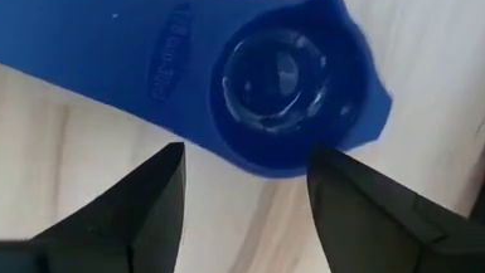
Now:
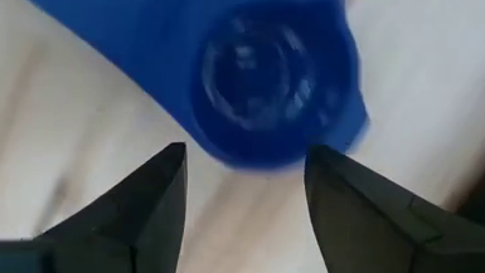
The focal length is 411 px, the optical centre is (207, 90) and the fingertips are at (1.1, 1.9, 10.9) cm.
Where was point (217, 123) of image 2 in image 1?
[243, 137]
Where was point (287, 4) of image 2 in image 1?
[289, 11]
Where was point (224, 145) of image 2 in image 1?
[254, 157]
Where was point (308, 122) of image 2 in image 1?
[332, 119]
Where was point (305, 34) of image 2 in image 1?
[312, 35]
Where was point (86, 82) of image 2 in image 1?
[113, 132]
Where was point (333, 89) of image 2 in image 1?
[351, 82]
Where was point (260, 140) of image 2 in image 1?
[287, 144]
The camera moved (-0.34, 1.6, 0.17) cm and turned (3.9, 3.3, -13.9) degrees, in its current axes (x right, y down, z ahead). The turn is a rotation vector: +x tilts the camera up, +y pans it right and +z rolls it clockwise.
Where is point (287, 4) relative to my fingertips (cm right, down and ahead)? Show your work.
Match in image 1: (289, 11)
Lens distortion: small
Without the rotation = (289, 11) rotated by (-3.9, -3.3, 13.9) degrees = (277, 59)
Disparity in y = 59 − 4 = 55 px
Pixels from centre = 59 − 90 = -31 px
Depth = (focal length × move down − pixels from centre × move ahead) ÷ disparity = (411 × 1.6 − (-31) × 0.17) ÷ 55 = (657.6 − (-5.27)) ÷ 55 = 662.87 ÷ 55 = 12.1 cm
Right of the camera = (x − centre x) × depth ÷ focal length = (287 − 207) × 12.1 ÷ 411 = 2.4 cm
Down from the camera = (y − centre y) × depth ÷ focal length = (4 − 90) × 12.1 ÷ 411 = -2.5 cm
Offset = (right, down, depth) − fingertips = (2.4, -2.5, 12.1) − (1.1, 1.9, 10.9) = (1.3, -4.4, 1.2) cm
Would closing now pinch that exact spot? no
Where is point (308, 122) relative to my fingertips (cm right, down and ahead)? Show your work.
Match in image 1: (332, 119)
Lens distortion: small
Without the rotation = (332, 119) rotated by (-3.9, -3.3, 13.9) degrees = (294, 173)
Disparity in y = 173 − 122 = 51 px
Pixels from centre = 173 − 90 = 83 px
Depth = (focal length × move down − pixels from centre × move ahead) ÷ disparity = (411 × 1.6 − 83 × 0.17) ÷ 51 = (657.6 − 14.11) ÷ 51 = 643.49 ÷ 51 = 12.6 cm
Right of the camera = (x − centre x) × depth ÷ focal length = (308 − 207) × 12.6 ÷ 411 = 3.1 cm
Down from the camera = (y − centre y) × depth ÷ focal length = (122 − 90) × 12.6 ÷ 411 = 1.0 cm
Offset = (right, down, depth) − fingertips = (3.1, 1.0, 12.6) − (1.1, 1.9, 10.9) = (2.0, -0.9, 1.7) cm
Would closing now pinch that exact spot? no
